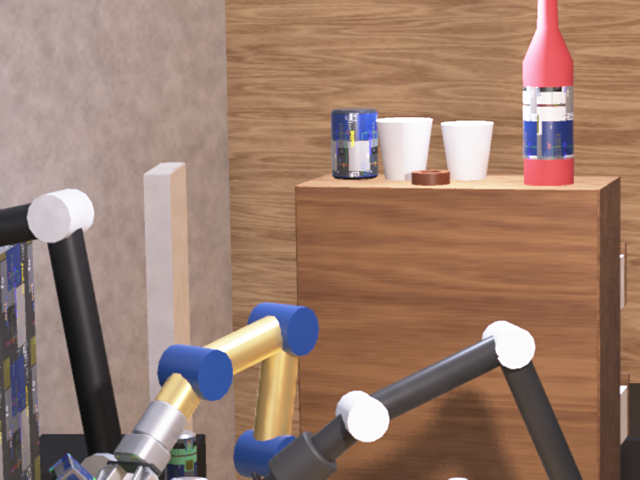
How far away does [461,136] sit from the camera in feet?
11.331

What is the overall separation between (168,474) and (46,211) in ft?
1.974

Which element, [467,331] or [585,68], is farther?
[585,68]

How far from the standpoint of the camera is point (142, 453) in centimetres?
301.1

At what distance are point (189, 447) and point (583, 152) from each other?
2725 mm

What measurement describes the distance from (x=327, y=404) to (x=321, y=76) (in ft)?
10.662

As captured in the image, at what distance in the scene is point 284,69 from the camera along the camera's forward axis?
668.9 cm

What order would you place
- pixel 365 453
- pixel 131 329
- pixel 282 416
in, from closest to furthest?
pixel 282 416 → pixel 365 453 → pixel 131 329

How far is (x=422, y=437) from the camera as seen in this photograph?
3416 mm

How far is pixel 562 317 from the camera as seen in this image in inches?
131.10

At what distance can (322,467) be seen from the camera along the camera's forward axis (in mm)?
2870

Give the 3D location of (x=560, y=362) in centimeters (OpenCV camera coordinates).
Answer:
(36.2, 18.4, 333.9)

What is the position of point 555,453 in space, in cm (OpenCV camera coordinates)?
(32.0, 29.0, 301.9)

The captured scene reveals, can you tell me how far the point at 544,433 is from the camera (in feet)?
9.884

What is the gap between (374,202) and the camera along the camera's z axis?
339.1 centimetres

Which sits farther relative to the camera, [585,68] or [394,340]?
[585,68]

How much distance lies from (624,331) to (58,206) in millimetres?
3138
